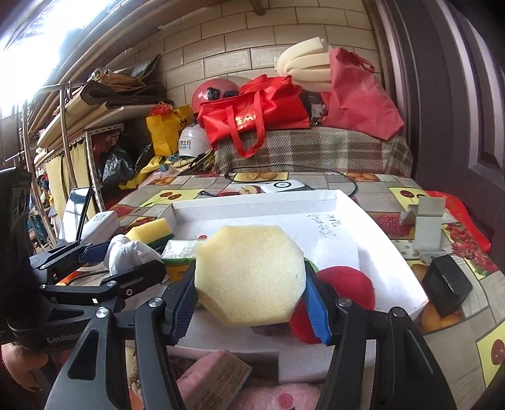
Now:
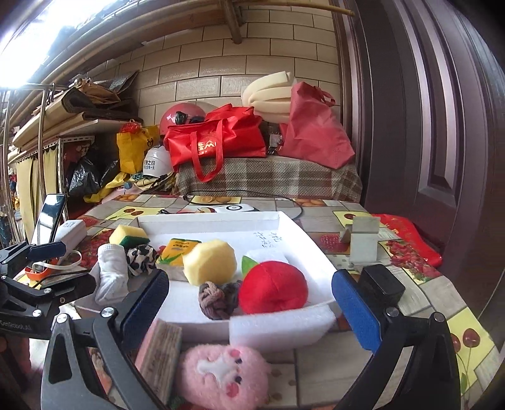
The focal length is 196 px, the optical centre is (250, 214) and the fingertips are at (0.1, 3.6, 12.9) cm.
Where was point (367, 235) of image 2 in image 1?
[432, 218]
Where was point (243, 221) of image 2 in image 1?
[294, 202]
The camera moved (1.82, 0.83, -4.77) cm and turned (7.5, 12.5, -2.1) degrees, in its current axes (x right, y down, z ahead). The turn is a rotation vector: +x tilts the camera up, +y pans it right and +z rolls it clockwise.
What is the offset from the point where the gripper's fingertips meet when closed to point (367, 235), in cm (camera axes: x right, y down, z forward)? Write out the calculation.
Match in image 1: (432, 218)
Lens distortion: large, but it has little effect on this depth
With the camera's turn undone = (432, 218) rotated by (-7.5, -12.5, 2.1) degrees = (366, 246)
Shift in y = 246 - 235 = 11 px
Pixels from centre = 246 - 214 = 32 px
Depth = (focal length * move down - pixels from centre * move ahead) / shift = (196 * 0.83 - 32 * (-4.77)) / 11 = (162.68 - (-152.64)) / 11 = 315.32 / 11 = 28.7 cm
Right of the camera ≈ 19.9 cm
Down from the camera ≈ 3.6 cm
Offset = (right, down, depth) - fingertips = (19.9, 3.6, 28.7) - (0.1, 3.6, 12.9) = (19.8, 0.0, 15.8) cm
Between the fingers? no
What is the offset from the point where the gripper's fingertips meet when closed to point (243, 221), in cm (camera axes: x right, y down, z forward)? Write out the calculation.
Match in image 1: (294, 202)
Lens distortion: small
With the camera's turn undone = (294, 202) rotated by (-7.5, -12.5, 2.1) degrees = (250, 229)
Shift in y = 229 - 221 = 8 px, too small to triangulate
Depth by eye ≈ 36.9 cm
Right of the camera = (x - centre x) * depth / focal length = (243 - 250) * 36.9 / 196 = -1.3 cm
Down from the camera = (y - centre y) * depth / focal length = (221 - 214) * 36.9 / 196 = 1.3 cm
Offset = (right, down, depth) - fingertips = (-1.3, 1.3, 36.9) - (0.1, 3.6, 12.9) = (-1.4, -2.3, 24.0) cm
Between the fingers? no
